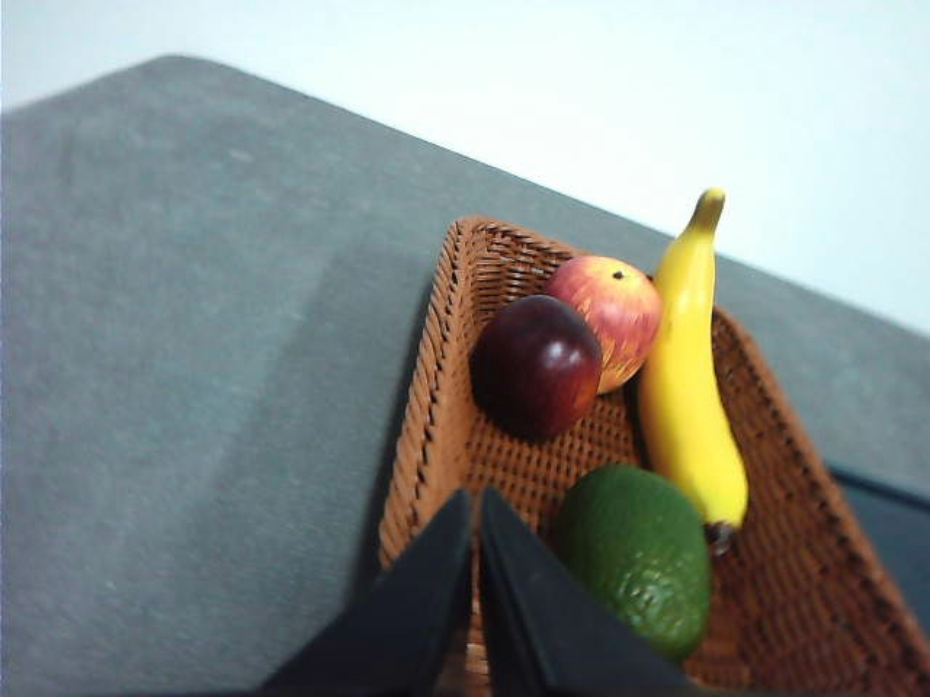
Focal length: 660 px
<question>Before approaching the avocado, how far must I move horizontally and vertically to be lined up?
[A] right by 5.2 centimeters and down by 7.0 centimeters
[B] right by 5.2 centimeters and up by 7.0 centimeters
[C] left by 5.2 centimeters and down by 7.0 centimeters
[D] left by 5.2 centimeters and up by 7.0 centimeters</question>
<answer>A</answer>
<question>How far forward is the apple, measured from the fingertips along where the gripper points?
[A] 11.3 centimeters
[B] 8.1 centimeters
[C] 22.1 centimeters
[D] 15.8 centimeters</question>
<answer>C</answer>
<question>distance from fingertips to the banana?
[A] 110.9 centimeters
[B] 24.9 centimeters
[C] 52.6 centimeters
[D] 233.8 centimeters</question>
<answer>B</answer>
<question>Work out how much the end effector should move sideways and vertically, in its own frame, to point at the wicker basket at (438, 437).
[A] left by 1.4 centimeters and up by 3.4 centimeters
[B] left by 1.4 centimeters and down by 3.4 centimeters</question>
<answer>B</answer>
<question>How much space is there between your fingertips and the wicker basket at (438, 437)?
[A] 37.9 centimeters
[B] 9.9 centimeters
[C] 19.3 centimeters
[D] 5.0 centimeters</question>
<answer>B</answer>
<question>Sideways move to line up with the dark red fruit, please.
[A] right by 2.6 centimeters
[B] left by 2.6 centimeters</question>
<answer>A</answer>
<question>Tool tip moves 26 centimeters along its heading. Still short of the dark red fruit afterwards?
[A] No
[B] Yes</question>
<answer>A</answer>
